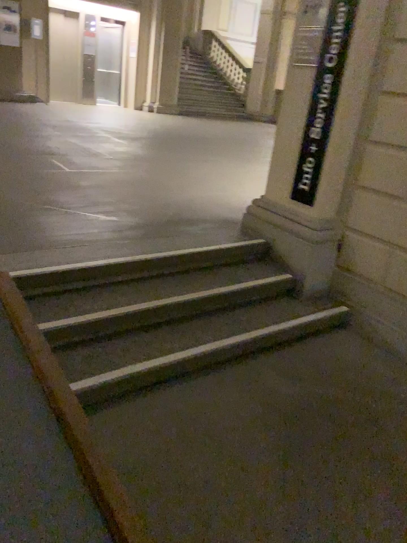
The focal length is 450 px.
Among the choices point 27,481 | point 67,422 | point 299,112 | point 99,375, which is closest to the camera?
point 27,481

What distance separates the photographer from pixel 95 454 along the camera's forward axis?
1367 millimetres

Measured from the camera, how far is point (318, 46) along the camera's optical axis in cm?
279

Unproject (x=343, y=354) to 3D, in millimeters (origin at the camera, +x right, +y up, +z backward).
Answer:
(853, -537, -2727)

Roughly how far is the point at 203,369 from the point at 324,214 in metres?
1.33

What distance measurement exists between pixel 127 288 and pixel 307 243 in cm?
121

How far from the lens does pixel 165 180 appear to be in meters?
4.64

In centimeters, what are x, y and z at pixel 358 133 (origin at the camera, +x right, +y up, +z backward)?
(97, 82, -281)

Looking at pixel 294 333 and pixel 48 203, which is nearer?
pixel 294 333

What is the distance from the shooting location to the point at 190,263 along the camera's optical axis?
294 centimetres

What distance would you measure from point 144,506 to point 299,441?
2.48 feet

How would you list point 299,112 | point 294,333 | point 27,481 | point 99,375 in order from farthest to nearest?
point 299,112
point 294,333
point 99,375
point 27,481

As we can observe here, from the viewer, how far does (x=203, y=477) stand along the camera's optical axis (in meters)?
1.76

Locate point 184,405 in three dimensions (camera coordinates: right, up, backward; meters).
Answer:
(-0.09, -0.66, -2.14)

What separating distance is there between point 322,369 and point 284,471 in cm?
84

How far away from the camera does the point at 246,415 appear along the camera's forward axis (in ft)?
6.96

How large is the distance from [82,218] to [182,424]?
178 cm

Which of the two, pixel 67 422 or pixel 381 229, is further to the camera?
pixel 381 229

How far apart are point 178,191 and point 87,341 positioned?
2.35m

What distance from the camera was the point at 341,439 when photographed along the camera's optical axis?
6.73 feet

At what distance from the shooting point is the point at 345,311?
3.02 m

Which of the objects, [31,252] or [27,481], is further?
[31,252]

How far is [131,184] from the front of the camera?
434 cm
